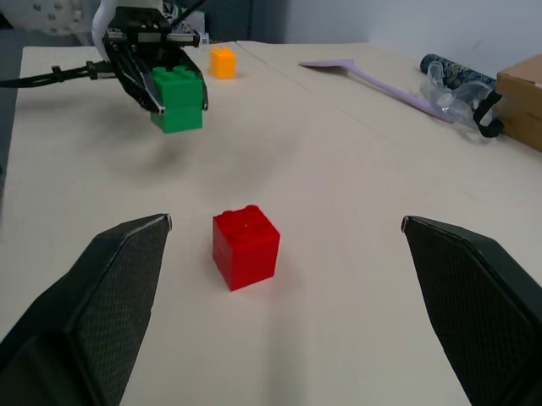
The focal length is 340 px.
### Please report the distance between the lens and point (403, 205). Tell me briefly.
The picture puts point (403, 205) at a depth of 30 cm.

### Estimate, in the real 3D scene, the distance from point (507, 136) to point (472, 327). Answer in a sentence.
The vector from point (507, 136) to point (472, 327) has a length of 52 cm.

### Depth-wise, which is further back, point (517, 98) or point (33, 110)? Answer in a sentence.
Checking point (517, 98) against point (33, 110), the farther from the camera turns out to be point (517, 98).

### How far back is point (507, 136) relative to point (472, 327), as seen by the camera? Answer in a sentence.
Measured from the camera, point (507, 136) sits behind point (472, 327) by 41 cm.

### So how far away from us is point (510, 98) in this picture? Tell me briefly.
Along the camera's viewing axis, point (510, 98) is 46 cm out.

### I'm checking: point (306, 315) further than 45 cm from the camera?
No.

